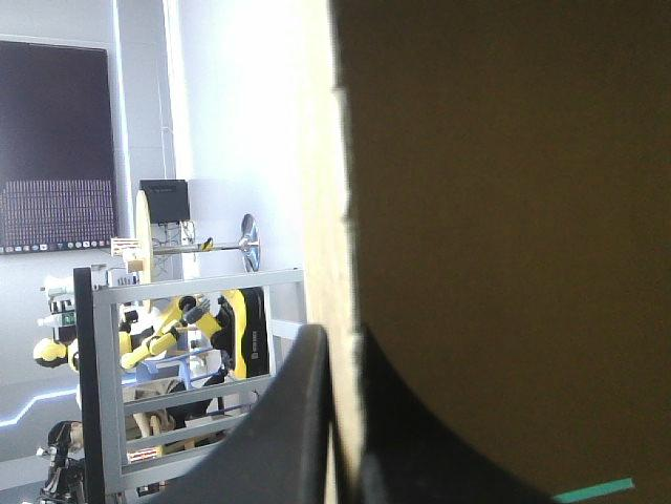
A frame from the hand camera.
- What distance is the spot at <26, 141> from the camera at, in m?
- Roughly 4.182 metres from the viewpoint.
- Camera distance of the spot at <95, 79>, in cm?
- 443.3 centimetres from the camera.
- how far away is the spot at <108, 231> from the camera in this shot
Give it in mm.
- Estimated at 4351 millimetres.
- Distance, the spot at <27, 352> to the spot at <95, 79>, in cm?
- roughly 227.5 centimetres
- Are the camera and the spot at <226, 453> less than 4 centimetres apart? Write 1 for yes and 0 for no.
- 0
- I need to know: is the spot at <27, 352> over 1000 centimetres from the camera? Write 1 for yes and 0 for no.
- 0
